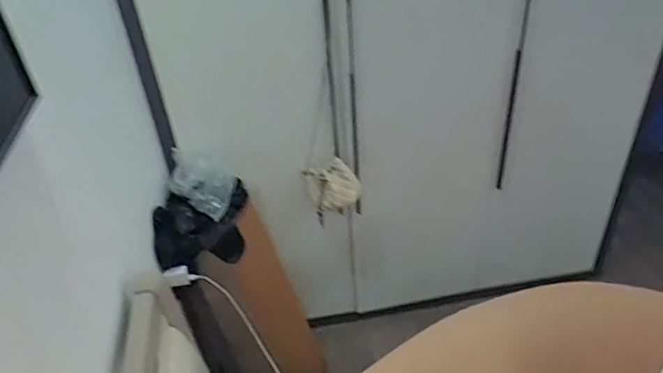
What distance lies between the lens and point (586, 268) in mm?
2221

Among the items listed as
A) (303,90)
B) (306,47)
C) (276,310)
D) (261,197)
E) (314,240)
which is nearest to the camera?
(306,47)

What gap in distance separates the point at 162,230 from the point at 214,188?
0.192 metres

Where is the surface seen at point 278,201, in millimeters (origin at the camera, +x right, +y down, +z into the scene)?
(-167, 48, 1730)

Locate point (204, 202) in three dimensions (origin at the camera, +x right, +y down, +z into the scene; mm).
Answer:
(-347, 43, 1494)

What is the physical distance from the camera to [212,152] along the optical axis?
5.233 ft

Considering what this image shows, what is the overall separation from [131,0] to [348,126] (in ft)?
2.172

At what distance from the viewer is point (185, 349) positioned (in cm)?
115.6

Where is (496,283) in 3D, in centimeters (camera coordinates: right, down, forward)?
(66.2, 38.8, 218.7)

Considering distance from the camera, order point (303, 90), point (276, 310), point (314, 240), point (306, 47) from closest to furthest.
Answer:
1. point (306, 47)
2. point (303, 90)
3. point (314, 240)
4. point (276, 310)

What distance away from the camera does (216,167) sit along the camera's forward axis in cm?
161.7

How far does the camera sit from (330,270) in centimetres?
201.6

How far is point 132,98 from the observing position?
148.6cm

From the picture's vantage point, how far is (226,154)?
1601 mm

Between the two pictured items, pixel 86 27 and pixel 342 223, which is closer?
pixel 86 27

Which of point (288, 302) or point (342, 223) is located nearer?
point (342, 223)

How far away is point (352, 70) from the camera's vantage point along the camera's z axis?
1.471 m

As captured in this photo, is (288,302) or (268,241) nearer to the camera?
(268,241)

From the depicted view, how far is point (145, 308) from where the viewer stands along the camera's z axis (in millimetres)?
1074

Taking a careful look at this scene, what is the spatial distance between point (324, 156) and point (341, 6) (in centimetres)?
51.7

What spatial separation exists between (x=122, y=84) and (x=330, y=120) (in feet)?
1.874

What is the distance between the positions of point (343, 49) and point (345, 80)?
0.340 ft

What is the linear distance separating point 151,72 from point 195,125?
0.183 meters
